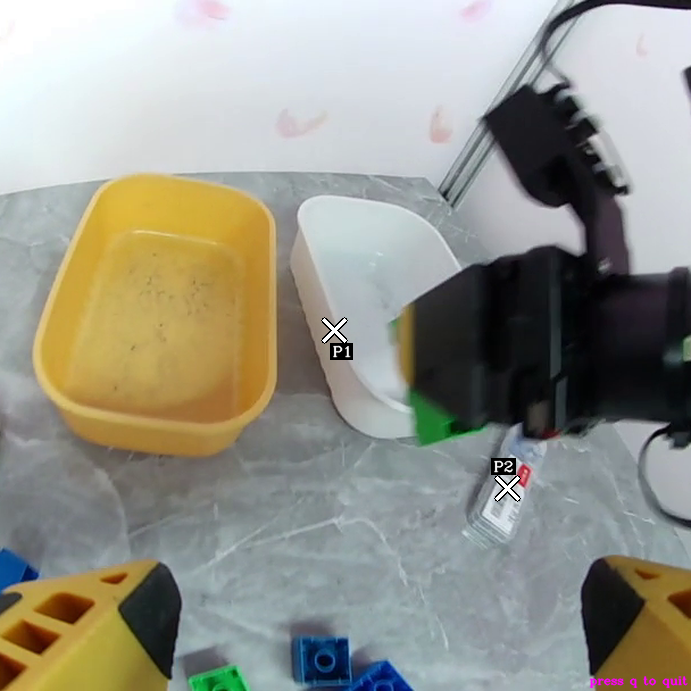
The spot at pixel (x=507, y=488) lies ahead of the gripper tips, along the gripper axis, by 0.236 metres.
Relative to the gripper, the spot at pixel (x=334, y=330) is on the left.
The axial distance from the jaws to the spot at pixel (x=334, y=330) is 0.264 metres.
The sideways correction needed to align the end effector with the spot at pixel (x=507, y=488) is 0.106 metres right.
